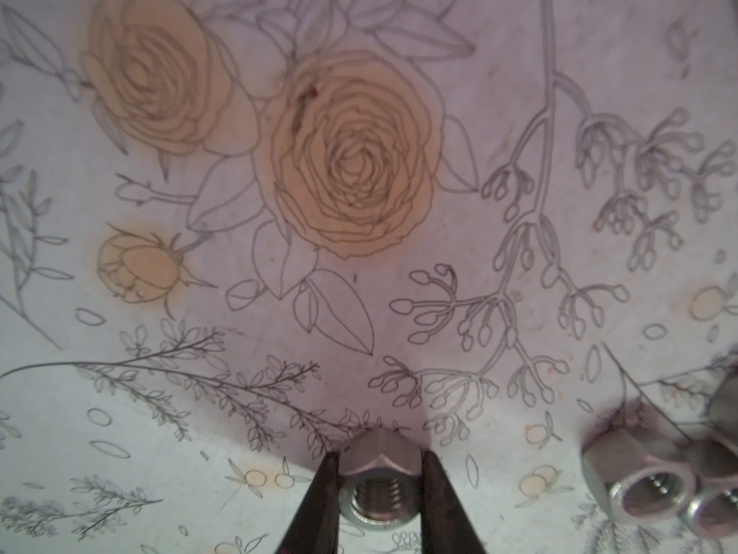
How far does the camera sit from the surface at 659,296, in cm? Approx. 7.7 centimetres.
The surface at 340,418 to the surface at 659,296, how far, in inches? Approx. 3.6 inches.
